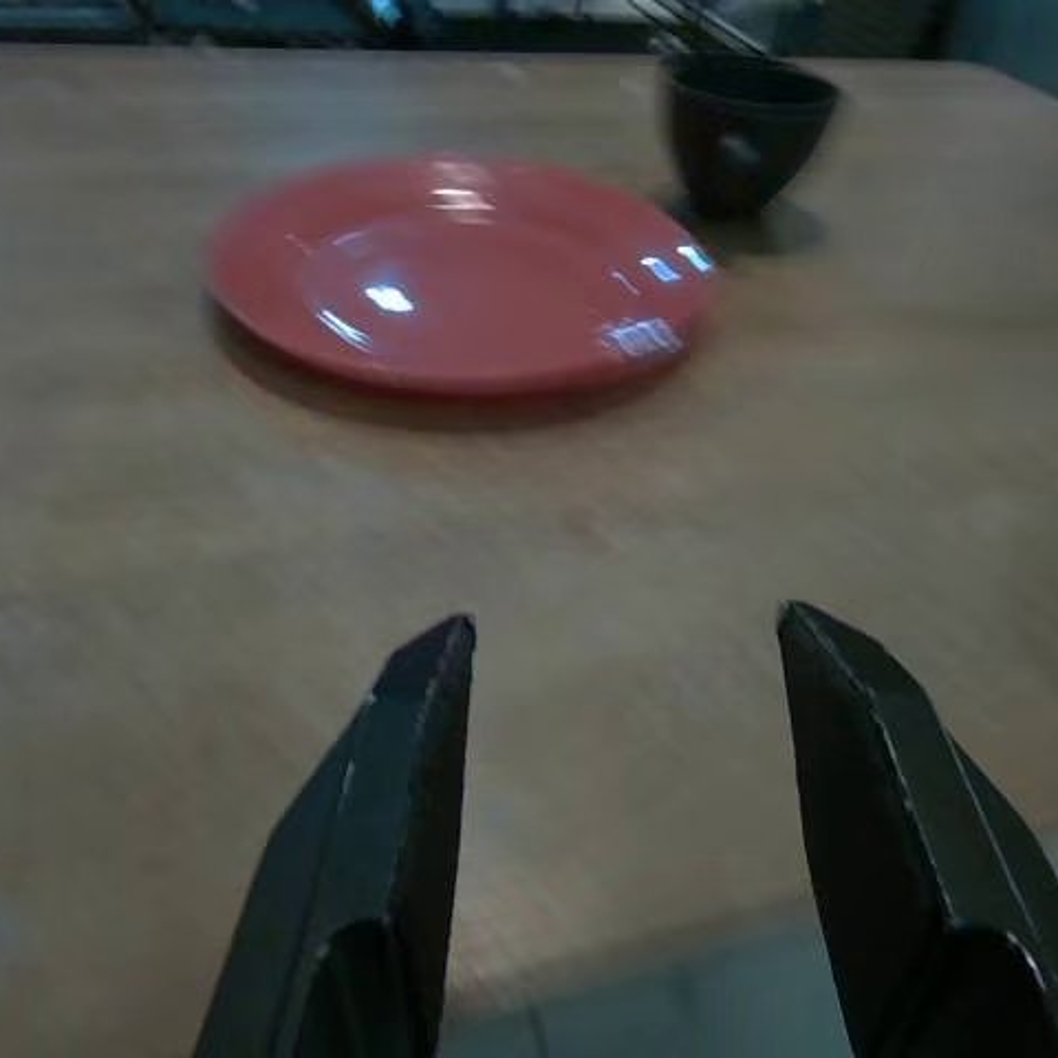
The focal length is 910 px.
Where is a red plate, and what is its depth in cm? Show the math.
Location: (463, 276)
Edges: (212, 255), (708, 297)
Apparent span = √((708 - 212)² + (297 - 255)²) = 498 px
Physical span ≈ 20.6 cm
Distance from the camera = focal length · physical span / apparent span = 910 · 20.6 / 498 = 37.6 cm
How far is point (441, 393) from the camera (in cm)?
31.8
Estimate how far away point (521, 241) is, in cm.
43.0
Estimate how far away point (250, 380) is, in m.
0.329
